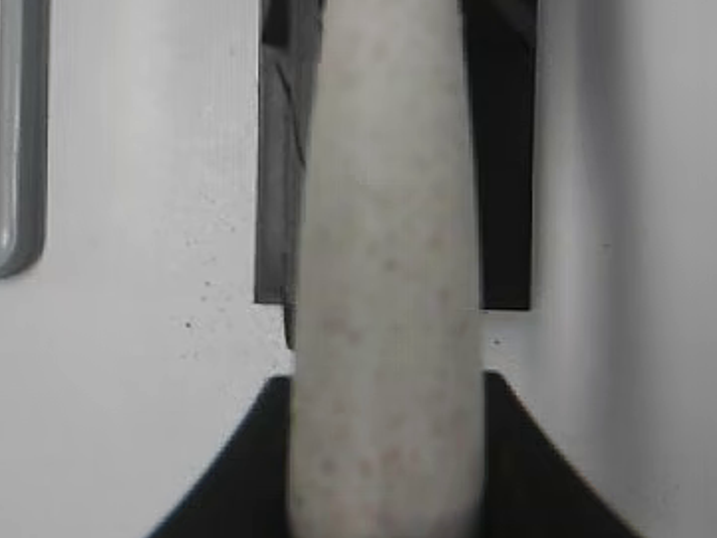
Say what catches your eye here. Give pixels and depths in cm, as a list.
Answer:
- cream speckled handle (382, 189): 7.6 cm

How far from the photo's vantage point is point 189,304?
282 millimetres

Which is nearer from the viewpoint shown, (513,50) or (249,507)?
(249,507)

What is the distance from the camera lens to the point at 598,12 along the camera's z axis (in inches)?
10.48

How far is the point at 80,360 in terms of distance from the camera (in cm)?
28.5

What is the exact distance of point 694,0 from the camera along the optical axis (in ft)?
0.86

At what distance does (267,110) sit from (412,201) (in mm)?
206

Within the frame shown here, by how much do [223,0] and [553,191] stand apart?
108 millimetres

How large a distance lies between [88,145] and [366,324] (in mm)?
226

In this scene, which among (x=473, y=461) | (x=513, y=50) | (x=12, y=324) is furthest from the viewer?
(x=12, y=324)

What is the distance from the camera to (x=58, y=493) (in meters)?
0.29

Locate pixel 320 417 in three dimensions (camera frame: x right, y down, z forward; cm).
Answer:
(-0.3, 1.2, 7.7)

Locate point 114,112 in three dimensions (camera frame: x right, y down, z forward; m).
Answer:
(-0.070, -0.045, 0.282)

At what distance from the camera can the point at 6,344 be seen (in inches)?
11.31

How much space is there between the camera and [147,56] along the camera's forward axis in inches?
11.05

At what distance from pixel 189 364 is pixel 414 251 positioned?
21.5 centimetres

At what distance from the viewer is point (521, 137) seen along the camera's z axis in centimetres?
26.6

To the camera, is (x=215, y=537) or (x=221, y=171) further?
(x=221, y=171)
